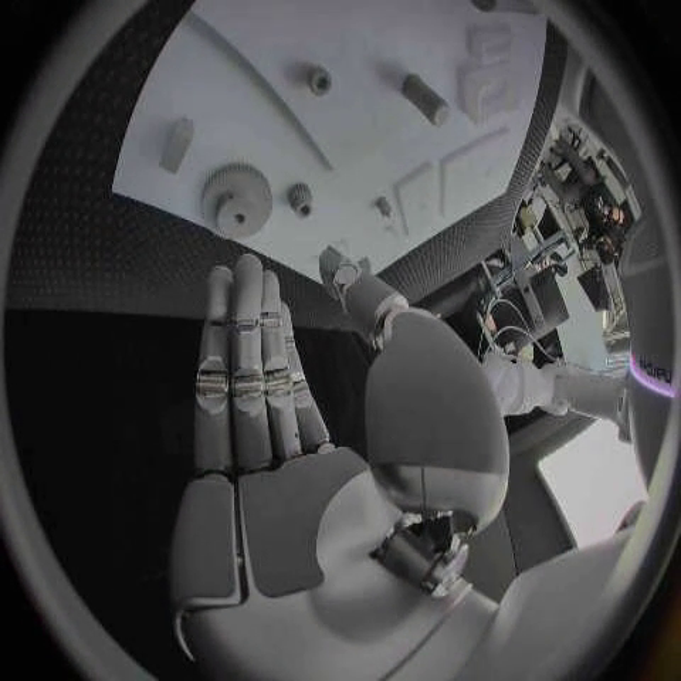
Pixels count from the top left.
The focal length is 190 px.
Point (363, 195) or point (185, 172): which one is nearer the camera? point (185, 172)
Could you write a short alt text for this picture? A robot hand reaches toward a white board scattered with small grey parts, seen through a round wrist-camera view.
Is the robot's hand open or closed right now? Open, with fingers extended
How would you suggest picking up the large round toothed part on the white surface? Grip it gently by its raised centre hub
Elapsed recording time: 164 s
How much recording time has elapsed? The elapsed recording time is 164 seconds.
